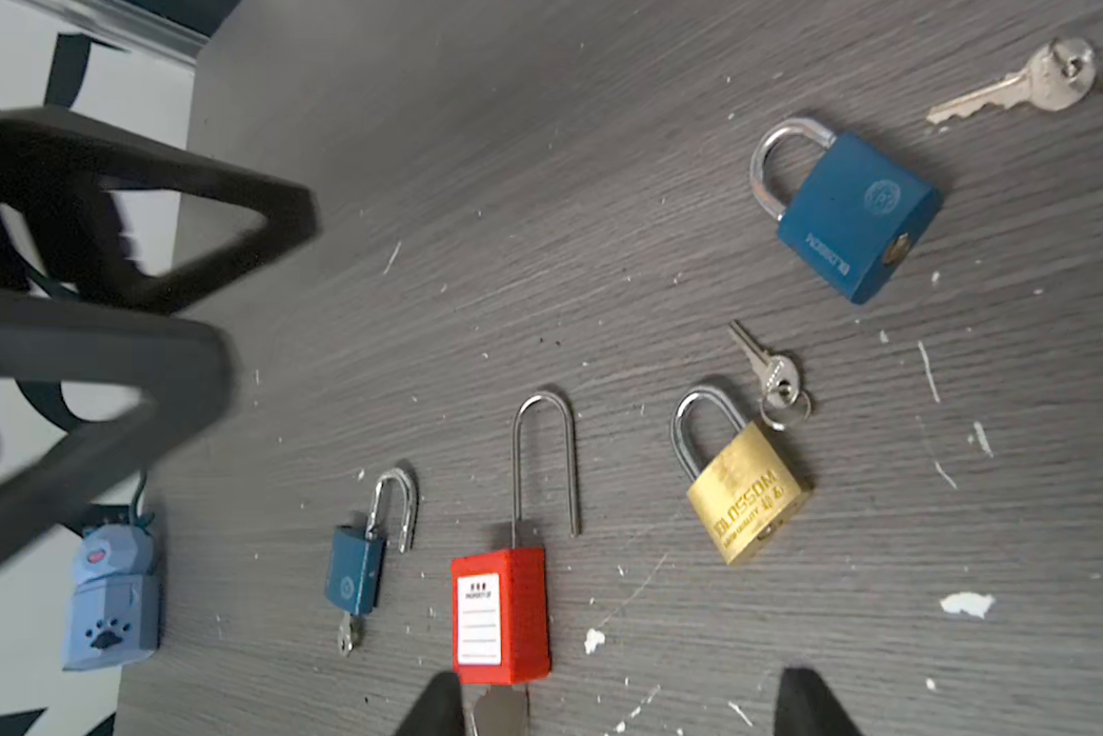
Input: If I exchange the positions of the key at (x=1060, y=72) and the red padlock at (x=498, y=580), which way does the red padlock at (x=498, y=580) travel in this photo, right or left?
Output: right
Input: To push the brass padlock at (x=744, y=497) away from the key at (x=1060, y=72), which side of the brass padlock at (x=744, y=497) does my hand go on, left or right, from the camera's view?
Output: right
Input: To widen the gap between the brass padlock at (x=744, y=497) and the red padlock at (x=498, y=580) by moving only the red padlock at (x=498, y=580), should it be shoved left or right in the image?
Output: left
